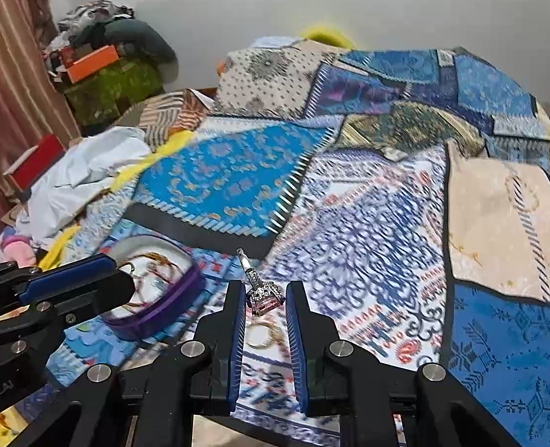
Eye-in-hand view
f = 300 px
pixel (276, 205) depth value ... 32.7 cm
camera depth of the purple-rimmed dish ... 23.8 cm
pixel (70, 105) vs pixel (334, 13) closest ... pixel (334, 13)
